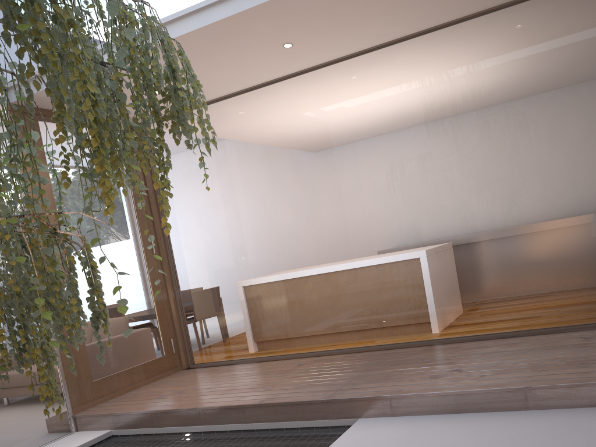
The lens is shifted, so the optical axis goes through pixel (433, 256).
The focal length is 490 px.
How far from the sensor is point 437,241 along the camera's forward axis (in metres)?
3.94

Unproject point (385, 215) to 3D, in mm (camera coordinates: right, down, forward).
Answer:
(-423, -345, 4061)

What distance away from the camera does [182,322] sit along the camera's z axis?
16.0 ft

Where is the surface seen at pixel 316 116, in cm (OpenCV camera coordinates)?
(-103, -119, 416)

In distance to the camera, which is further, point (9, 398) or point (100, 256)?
point (100, 256)

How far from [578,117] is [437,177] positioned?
3.70 ft

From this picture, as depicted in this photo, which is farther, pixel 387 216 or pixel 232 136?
pixel 232 136

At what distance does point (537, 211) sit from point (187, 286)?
136 inches

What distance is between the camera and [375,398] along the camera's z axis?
2.97 metres

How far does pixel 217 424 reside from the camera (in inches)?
134

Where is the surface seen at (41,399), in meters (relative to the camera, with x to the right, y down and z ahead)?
(-1.43, 0.52, 1.79)

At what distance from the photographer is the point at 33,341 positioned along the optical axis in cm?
182

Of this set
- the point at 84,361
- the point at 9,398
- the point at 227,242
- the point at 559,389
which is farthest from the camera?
the point at 227,242

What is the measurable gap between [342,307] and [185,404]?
4.55 feet

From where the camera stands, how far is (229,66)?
12.5 ft

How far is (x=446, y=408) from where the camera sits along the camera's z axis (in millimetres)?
2837

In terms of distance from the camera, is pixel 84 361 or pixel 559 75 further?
pixel 84 361

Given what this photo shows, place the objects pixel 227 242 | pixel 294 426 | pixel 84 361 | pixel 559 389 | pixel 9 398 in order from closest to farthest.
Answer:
pixel 559 389 < pixel 294 426 < pixel 9 398 < pixel 84 361 < pixel 227 242

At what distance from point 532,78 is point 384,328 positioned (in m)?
2.29

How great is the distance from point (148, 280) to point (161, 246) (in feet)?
1.17

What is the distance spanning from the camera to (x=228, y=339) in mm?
4728

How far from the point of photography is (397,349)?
160 inches

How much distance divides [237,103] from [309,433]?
9.88 feet
